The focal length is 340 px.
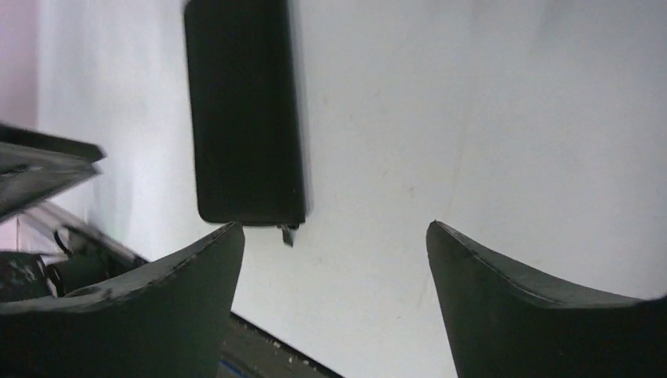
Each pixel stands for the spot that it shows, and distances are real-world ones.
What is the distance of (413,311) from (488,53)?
202mm

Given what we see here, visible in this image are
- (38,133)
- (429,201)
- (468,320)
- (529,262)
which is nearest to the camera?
(468,320)

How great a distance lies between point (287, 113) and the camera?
0.303 metres

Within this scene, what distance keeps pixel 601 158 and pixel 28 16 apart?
0.795m

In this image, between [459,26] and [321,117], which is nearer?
[459,26]

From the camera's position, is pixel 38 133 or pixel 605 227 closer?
pixel 605 227

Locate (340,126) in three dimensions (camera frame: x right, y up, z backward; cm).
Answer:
(0.3, 5.5, -29.1)

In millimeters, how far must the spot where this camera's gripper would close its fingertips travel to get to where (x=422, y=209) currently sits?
132

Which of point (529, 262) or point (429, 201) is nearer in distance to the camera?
point (529, 262)

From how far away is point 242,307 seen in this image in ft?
1.206

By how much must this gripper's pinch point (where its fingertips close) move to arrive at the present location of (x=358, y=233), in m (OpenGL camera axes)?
(0.019, -0.020, -0.142)

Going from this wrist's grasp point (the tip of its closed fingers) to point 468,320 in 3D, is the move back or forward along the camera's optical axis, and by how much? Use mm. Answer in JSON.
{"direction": "back", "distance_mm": 44}

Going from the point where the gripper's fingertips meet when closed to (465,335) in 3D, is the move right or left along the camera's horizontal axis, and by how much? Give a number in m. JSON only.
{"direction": "right", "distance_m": 0.042}

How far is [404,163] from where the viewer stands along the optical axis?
26.6 centimetres

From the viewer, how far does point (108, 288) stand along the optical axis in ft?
0.256

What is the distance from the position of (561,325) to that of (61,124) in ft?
2.234

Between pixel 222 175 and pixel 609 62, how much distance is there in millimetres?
322

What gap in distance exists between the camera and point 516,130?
227 mm

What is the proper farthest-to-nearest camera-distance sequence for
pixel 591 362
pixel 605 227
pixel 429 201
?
pixel 429 201, pixel 605 227, pixel 591 362

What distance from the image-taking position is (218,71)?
0.340 metres

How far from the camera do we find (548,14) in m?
0.212

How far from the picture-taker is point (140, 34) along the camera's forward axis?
0.413 meters

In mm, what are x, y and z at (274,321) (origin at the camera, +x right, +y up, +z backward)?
(-63, -134, -346)

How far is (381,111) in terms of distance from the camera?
27.2 centimetres

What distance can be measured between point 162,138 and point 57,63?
28.1 centimetres

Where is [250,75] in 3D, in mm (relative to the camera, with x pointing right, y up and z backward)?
(-81, 108, -320)

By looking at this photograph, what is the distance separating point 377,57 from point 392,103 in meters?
0.040
